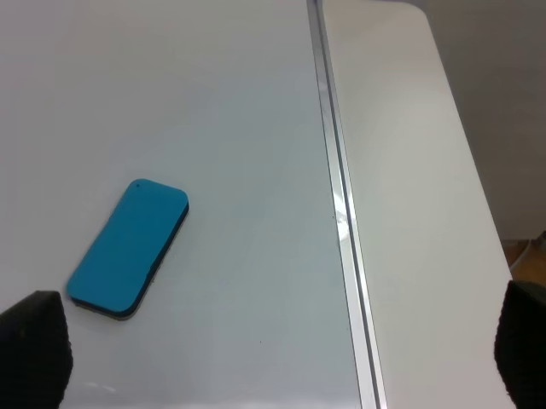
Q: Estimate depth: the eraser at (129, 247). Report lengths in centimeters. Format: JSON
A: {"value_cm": 37.7}
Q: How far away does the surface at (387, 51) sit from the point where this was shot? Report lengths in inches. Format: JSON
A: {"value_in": 23.1}
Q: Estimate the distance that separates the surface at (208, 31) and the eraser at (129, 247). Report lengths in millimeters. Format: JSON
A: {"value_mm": 309}
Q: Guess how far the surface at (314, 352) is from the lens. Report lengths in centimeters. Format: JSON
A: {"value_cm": 35.4}
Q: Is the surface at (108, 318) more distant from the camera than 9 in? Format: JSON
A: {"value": true}
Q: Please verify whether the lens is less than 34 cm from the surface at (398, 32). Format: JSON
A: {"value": false}
